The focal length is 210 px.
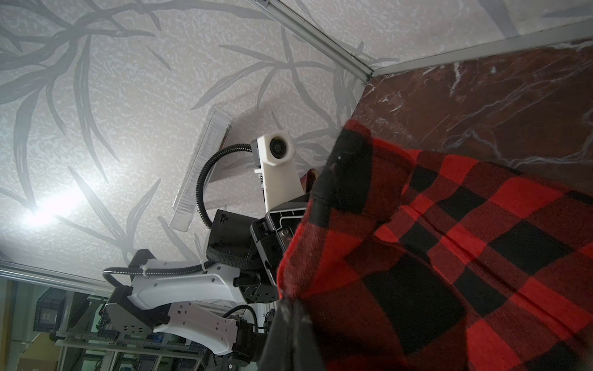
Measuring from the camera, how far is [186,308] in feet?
1.406

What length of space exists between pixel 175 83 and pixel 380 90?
0.577 meters

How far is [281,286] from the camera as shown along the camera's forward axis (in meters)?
0.093

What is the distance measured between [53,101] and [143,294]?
61.0cm

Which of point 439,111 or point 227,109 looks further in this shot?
point 227,109

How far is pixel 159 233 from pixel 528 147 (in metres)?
0.928

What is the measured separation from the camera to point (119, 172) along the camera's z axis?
2.169ft

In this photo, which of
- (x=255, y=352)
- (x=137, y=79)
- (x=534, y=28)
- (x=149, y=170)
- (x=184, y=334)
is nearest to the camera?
(x=534, y=28)

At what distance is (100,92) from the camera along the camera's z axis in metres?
0.581

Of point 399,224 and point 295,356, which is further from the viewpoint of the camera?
point 399,224

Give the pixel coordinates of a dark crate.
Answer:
(48, 316)

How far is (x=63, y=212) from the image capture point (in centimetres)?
66.9

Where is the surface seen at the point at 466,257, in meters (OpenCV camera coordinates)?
(0.205, 0.076, 0.240)

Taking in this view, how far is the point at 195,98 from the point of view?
0.631m

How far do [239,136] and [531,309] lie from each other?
686 millimetres

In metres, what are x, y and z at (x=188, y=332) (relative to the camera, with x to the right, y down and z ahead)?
(-0.201, 0.273, 0.419)

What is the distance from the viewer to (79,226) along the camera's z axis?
69.4cm

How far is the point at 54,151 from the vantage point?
0.607m
